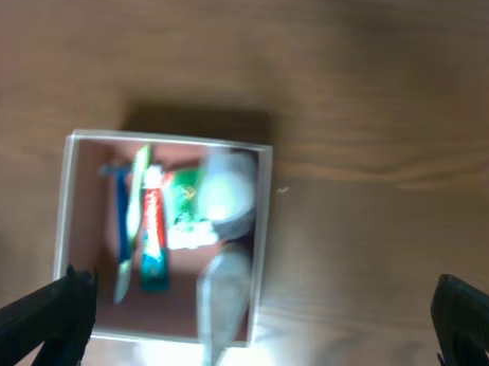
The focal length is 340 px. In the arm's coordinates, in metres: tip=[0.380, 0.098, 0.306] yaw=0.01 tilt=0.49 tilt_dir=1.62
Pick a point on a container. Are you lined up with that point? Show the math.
Container: at (154, 316)
Going straight down, the gripper lands at: (269, 220)
Gap right in the picture ≈ -0.127 m
Gap up in the picture ≈ -0.106 m
Picture right, in the arm's axes = (cos(yaw), sin(yaw)) = (cos(0.01), sin(0.01)) = (1.000, 0.010)
Picture up, in the arm's axes = (-sin(yaw), cos(yaw)) = (-0.010, 1.000)
Move = gap right · picture right + gap up · picture up = -0.127 · (1.000, 0.010) + (-0.106) · (-0.010, 1.000) = (-0.126, -0.107) m
New position = tip + move = (0.380, 0.098) + (-0.126, -0.107) = (0.254, -0.009) m
Distance to move = √((-0.126)² + (-0.107)²) = 0.165 m
Lined up (within 0.02 m)? 0.165 ≥ 0.02, so no
